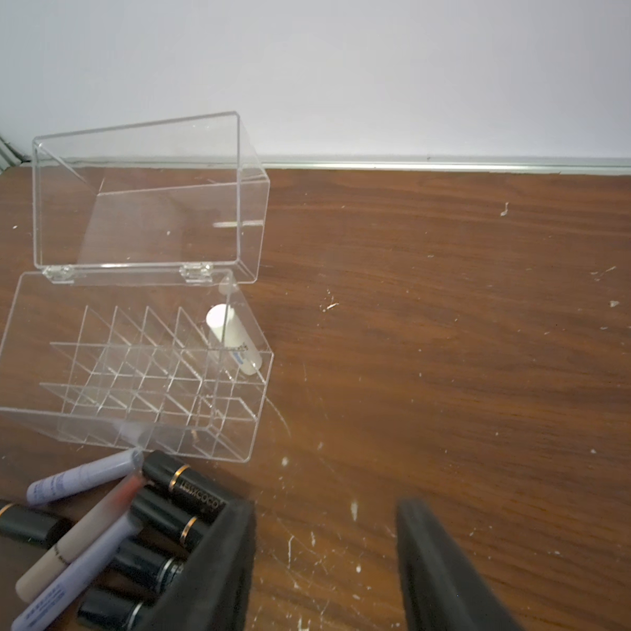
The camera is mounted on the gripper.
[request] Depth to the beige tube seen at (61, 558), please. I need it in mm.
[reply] 239mm.
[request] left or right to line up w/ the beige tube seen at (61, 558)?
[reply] Left.
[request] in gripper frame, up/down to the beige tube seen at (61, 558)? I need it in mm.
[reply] Down by 156mm.
